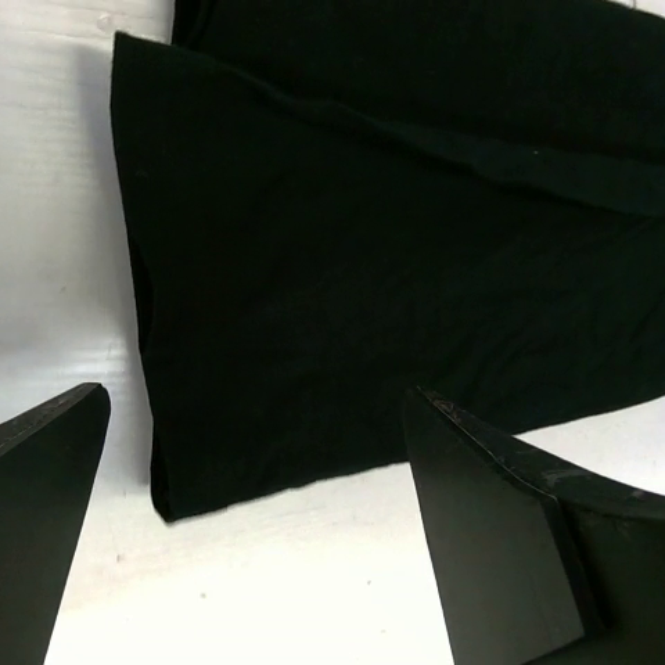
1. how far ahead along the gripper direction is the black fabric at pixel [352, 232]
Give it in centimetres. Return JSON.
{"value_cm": 7.2}
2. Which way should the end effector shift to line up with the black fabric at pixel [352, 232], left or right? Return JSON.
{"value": "right"}
